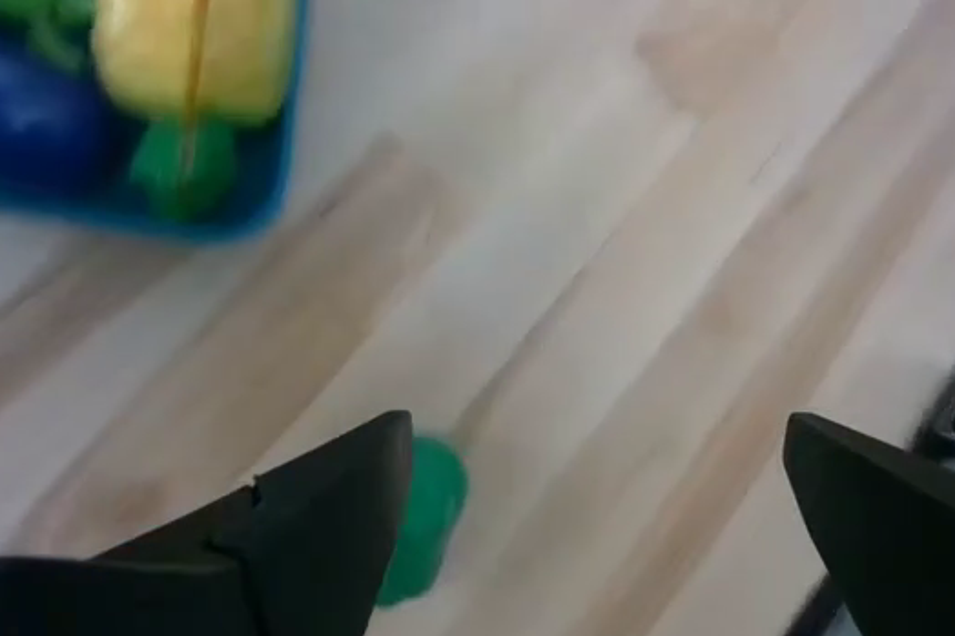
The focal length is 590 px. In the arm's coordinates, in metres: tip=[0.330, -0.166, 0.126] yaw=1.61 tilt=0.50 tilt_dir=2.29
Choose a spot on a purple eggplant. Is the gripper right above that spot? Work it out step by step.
Purple eggplant: pixel (39, 117)
Where the gripper would land: (427, 365)
Gap right in the picture ≈ -0.121 m
Gap up in the picture ≈ 0.083 m
Picture right, in the arm's axes = (cos(yaw), sin(yaw)) = (cos(1.61), sin(1.61)) = (-0.039, 0.999)
Picture up, in the arm's axes = (-sin(yaw), cos(yaw)) = (-0.999, -0.039)
Move = gap right × picture right + gap up × picture up = -0.121 × (-0.039, 0.999) + 0.083 × (-0.999, -0.039) = (-0.078, -0.124) m
New position = tip + move = (0.330, -0.166) + (-0.078, -0.124) = (0.252, -0.290) m
Length of the move = √((-0.078)² + (-0.124)²) = 0.146 m
Lined up (within 0.02 m)? 0.146 ≥ 0.02, so no
